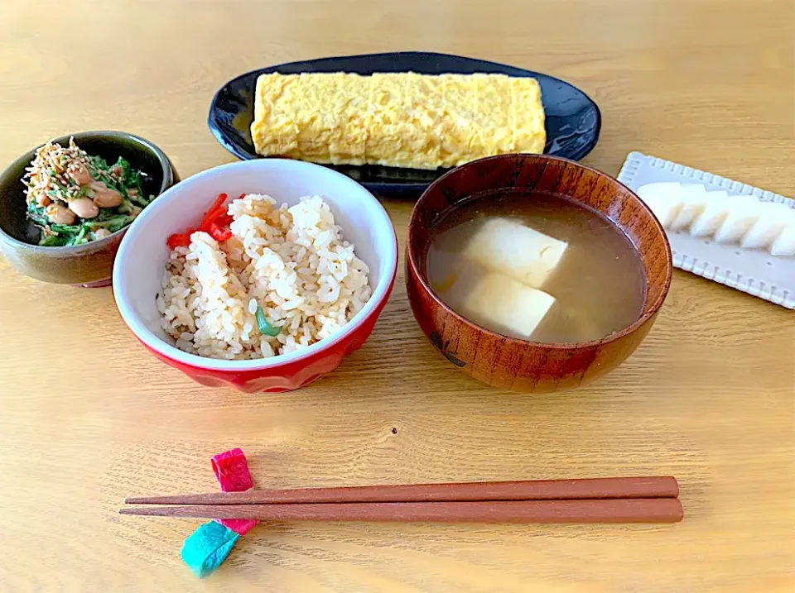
How far back from the lens is the surface at (670,447), in inches?
Maybe 17.5 in.
Say which is nearer to the lens: the red ceramic rice bowl located at (282,188) or the black oval plate.
It's the red ceramic rice bowl.
Find the distance between the brown chopstick located at (438,510) and the camera. In inches, please.
16.3 in from the camera.
Which is closer to where the photo was taken from, the rolled omelette or the wooden lacquer soup bowl located at (522,353)?
The wooden lacquer soup bowl, I think.
what is distance of the surface at (103,105) to the camera
In inches, please.
About 23.6 in.
From where the camera stands, is the pair of wooden chopsticks or the surface at (639,162) closer?
The closer one is the pair of wooden chopsticks.
